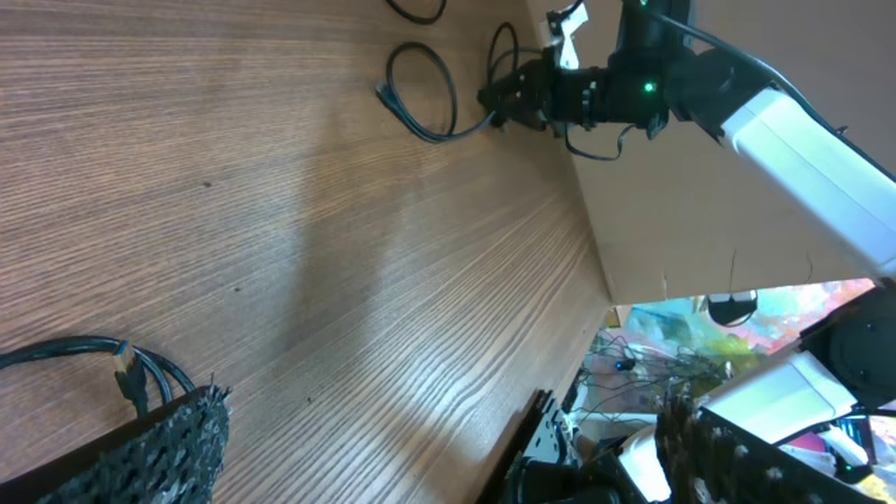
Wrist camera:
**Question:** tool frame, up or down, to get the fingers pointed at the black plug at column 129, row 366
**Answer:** Down.

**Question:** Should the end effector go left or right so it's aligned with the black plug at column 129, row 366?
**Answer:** left

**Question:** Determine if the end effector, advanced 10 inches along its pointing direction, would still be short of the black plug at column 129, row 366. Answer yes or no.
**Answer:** No.

